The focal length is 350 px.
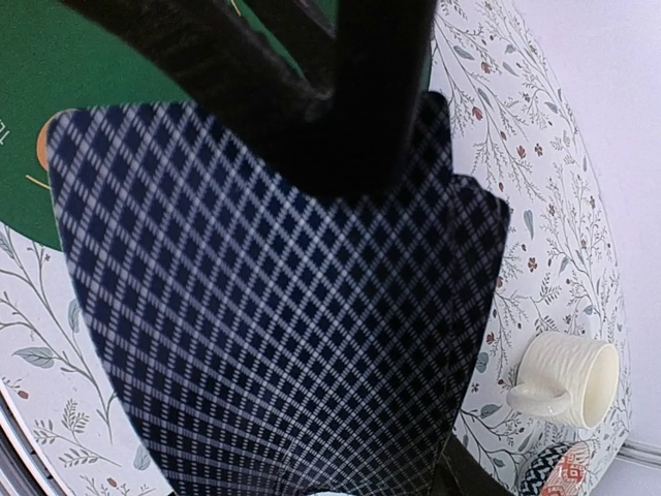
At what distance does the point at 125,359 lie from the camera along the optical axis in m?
0.041

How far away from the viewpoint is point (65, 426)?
6.68 inches

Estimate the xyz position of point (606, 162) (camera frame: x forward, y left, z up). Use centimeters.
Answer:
(39.9, -40.3, 12.2)

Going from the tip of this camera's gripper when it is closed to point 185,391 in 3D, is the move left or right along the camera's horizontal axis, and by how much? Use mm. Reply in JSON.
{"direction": "left", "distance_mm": 24}

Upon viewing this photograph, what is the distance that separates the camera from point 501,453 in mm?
308

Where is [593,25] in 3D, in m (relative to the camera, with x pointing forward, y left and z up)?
(0.320, -0.354, 0.299)

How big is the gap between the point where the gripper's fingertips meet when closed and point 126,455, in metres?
0.193

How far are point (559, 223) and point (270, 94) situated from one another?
0.434m

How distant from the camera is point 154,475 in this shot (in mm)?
189

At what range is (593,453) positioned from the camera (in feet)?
1.296

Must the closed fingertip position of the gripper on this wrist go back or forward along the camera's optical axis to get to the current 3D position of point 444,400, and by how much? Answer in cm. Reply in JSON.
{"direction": "back", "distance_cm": 3.4}

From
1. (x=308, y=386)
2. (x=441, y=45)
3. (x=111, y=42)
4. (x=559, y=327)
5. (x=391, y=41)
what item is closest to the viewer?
(x=391, y=41)

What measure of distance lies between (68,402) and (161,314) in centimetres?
22.3

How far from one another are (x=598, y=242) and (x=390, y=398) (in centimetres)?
51.4

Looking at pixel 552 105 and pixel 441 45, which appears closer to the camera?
pixel 441 45

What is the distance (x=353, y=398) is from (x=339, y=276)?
0.024 metres

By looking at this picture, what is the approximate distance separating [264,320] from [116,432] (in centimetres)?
22.3

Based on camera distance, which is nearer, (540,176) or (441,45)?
(441,45)

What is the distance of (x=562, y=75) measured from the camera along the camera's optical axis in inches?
15.81

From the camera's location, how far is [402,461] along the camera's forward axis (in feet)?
0.220

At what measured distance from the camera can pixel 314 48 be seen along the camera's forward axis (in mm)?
64

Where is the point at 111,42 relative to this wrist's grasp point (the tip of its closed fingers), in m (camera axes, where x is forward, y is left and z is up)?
(0.105, 0.168, 0.205)

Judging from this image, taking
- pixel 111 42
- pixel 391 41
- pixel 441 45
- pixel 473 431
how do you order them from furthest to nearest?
1. pixel 441 45
2. pixel 473 431
3. pixel 111 42
4. pixel 391 41

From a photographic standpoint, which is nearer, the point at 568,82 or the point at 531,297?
the point at 531,297

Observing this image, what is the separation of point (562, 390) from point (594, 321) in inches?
7.98

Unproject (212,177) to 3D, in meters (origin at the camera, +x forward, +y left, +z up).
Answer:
(0.042, 0.015, 0.009)

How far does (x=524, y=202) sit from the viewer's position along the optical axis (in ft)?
1.122
